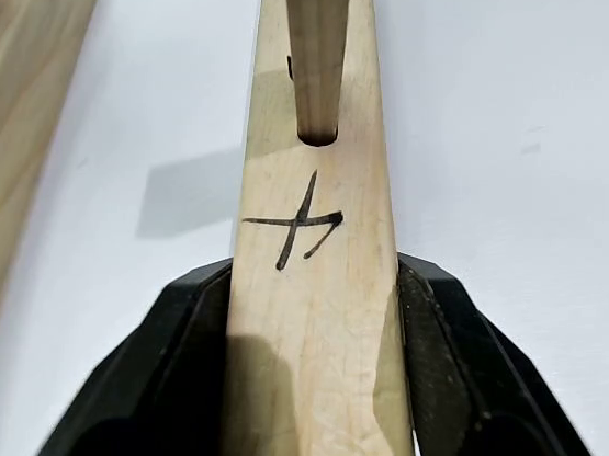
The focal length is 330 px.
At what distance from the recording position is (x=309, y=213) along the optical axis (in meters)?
0.09

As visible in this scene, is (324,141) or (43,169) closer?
(324,141)

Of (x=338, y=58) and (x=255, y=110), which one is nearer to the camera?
(x=338, y=58)

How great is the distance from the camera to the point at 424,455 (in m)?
0.07

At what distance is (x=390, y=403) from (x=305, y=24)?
81 millimetres

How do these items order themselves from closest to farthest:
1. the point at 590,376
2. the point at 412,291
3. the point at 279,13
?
the point at 412,291
the point at 590,376
the point at 279,13

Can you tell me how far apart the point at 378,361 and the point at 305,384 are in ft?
0.06

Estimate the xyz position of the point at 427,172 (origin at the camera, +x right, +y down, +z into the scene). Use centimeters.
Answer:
(4.7, -2.1, 12.8)

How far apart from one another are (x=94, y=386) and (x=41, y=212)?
0.389 feet

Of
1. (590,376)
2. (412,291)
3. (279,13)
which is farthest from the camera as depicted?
(279,13)

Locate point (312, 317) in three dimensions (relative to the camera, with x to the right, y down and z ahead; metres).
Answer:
(0.002, 0.022, 0.080)

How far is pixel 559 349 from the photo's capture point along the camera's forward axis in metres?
0.10

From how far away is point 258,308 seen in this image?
8.2 centimetres

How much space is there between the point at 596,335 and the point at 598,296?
0.01 metres

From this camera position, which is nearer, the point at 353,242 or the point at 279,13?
the point at 353,242

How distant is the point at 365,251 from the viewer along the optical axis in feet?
0.28

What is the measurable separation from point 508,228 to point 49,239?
175mm

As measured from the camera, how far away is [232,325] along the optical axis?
0.08 meters

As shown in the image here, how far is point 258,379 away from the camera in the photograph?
74 mm

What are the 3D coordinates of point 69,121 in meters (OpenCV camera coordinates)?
(-0.110, -0.050, 0.160)

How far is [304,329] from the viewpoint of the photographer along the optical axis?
0.08 m

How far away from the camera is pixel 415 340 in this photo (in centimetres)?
7.2

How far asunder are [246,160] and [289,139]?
0.01 m
